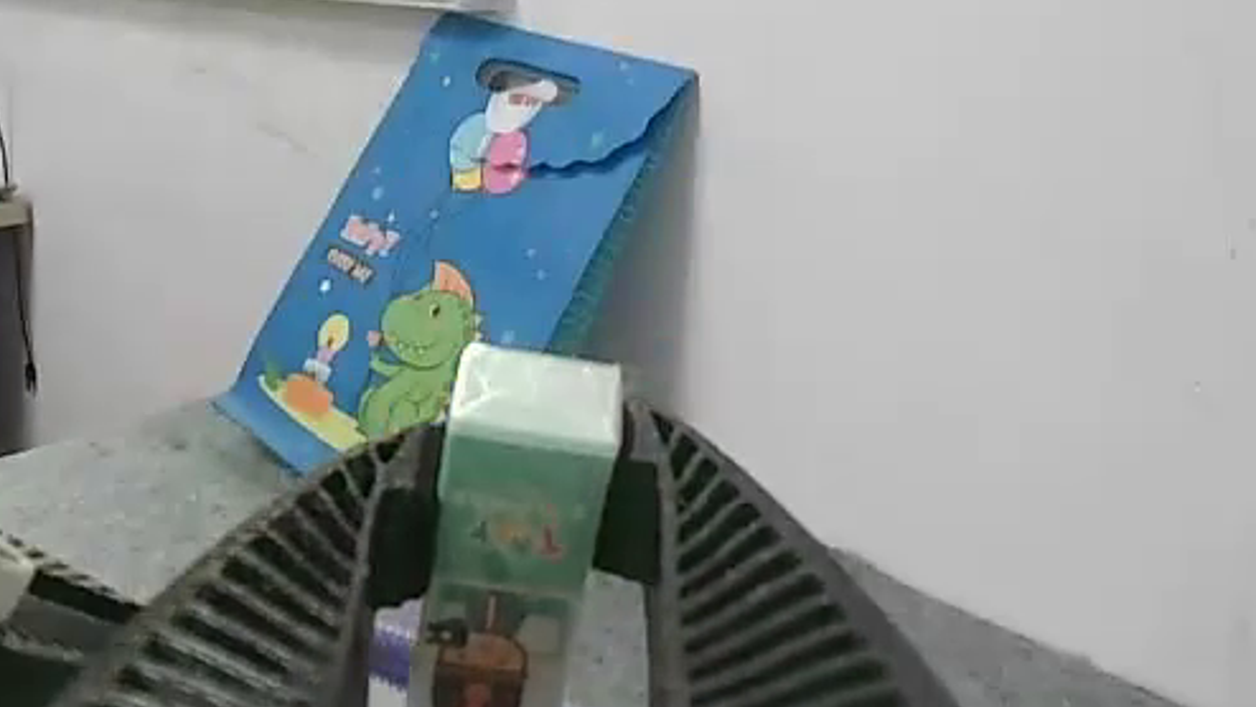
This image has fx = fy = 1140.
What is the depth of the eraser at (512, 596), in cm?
11.4
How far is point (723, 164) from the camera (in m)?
0.562
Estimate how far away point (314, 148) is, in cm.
79.8
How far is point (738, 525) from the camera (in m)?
0.103
